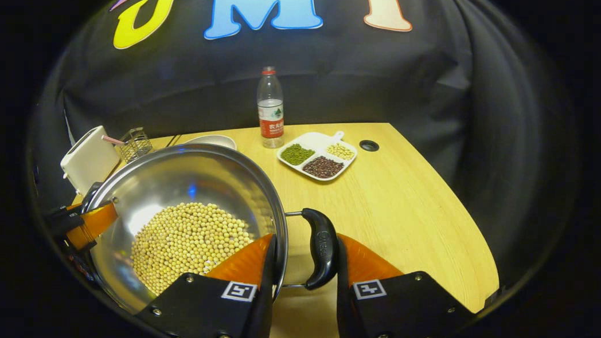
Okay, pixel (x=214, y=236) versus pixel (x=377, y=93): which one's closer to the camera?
pixel (x=214, y=236)
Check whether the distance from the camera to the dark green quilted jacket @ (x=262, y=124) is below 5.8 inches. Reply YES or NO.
not in the image
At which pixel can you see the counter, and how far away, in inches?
(x=402, y=208), 11.8 inches
